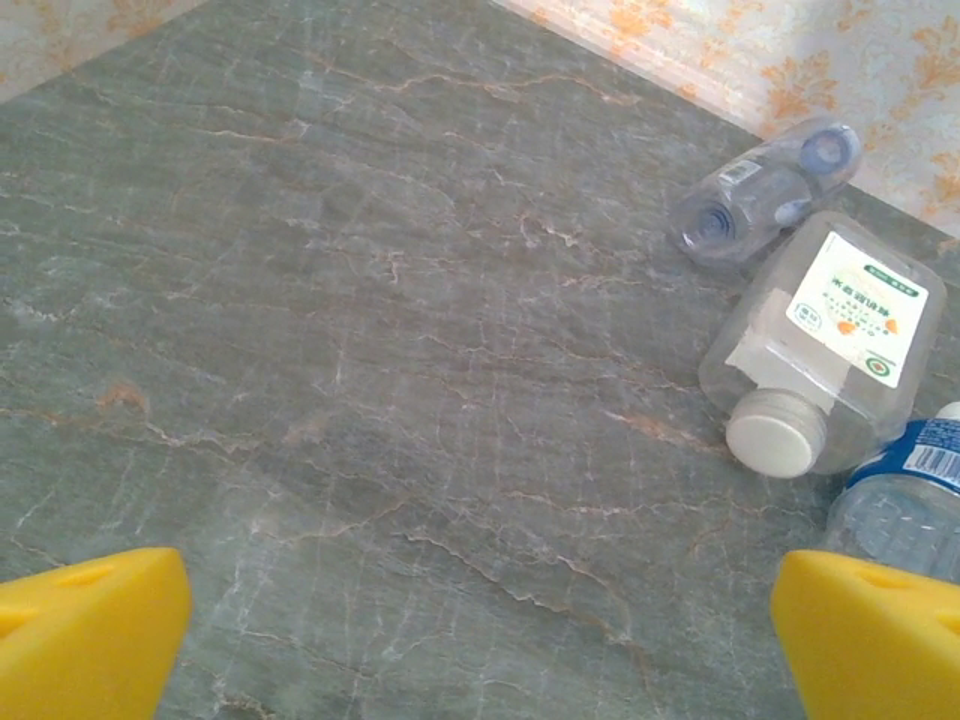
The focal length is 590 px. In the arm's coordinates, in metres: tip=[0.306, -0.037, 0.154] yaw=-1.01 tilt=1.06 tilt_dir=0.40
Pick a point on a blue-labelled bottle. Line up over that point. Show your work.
Blue-labelled bottle: at (771, 188)
Going straight down, the gripper lands at: (376, 675)
Offset right in the image ≈ 0.198 m
Offset up in the image ≈ 0.246 m
Image right, in the arm's axes = (cos(yaw), sin(yaw)) = (cos(-1.01), sin(-1.01)) = (0.532, -0.847)
Image up, in the arm's axes = (-sin(yaw), cos(yaw)) = (0.847, 0.532)
Move = offset right · image right + offset up · image up = 0.198 · (0.532, -0.847) + 0.246 · (0.847, 0.532) = (0.314, -0.037) m
New position = tip + move = (0.306, -0.037) + (0.314, -0.037) = (0.620, -0.074) m
Length of the move = √(0.314² + (-0.037)²) = 0.316 m
Already lined up (within 0.02 m)? 0.316 ≥ 0.02, so no
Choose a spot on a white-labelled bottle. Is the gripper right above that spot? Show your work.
White-labelled bottle: at (815, 363)
Going straight down, the gripper lands at: (376, 675)
Offset right in the image ≈ 0.184 m
Offset up in the image ≈ 0.125 m
Image right, in the arm's axes = (cos(yaw), sin(yaw)) = (cos(-1.01), sin(-1.01)) = (0.532, -0.847)
Image up, in the arm's axes = (-sin(yaw), cos(yaw)) = (0.847, 0.532)
Move = offset right · image right + offset up · image up = 0.184 · (0.532, -0.847) + 0.125 · (0.847, 0.532) = (0.204, -0.089) m
New position = tip + move = (0.306, -0.037) + (0.204, -0.089) = (0.510, -0.126) m
Length of the move = √(0.204² + (-0.089)²) = 0.223 m
Lined up (within 0.02 m)? 0.223 ≥ 0.02, so no
